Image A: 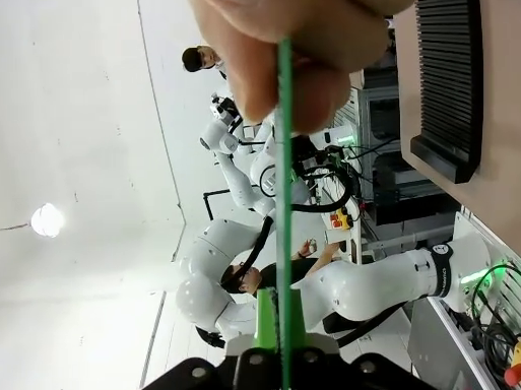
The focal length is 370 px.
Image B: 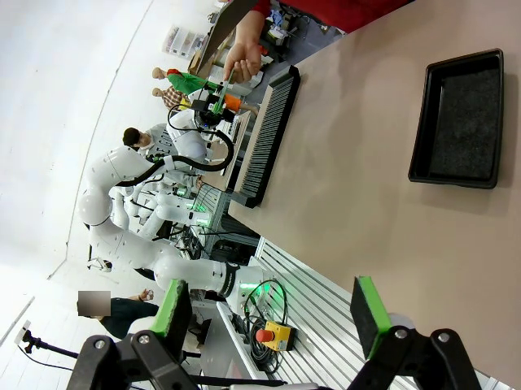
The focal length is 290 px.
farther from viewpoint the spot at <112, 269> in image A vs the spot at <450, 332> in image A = The spot at <112, 269> in image A.
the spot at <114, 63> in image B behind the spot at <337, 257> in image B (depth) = 3.9 m.
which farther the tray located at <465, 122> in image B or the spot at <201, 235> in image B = The spot at <201, 235> in image B.
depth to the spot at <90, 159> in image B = 4.6 m.
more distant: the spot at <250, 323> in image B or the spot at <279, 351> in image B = The spot at <250, 323> in image B.
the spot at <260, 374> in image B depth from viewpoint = 0.8 m.
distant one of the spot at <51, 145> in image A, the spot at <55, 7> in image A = The spot at <51, 145> in image A.
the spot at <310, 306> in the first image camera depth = 0.8 m.
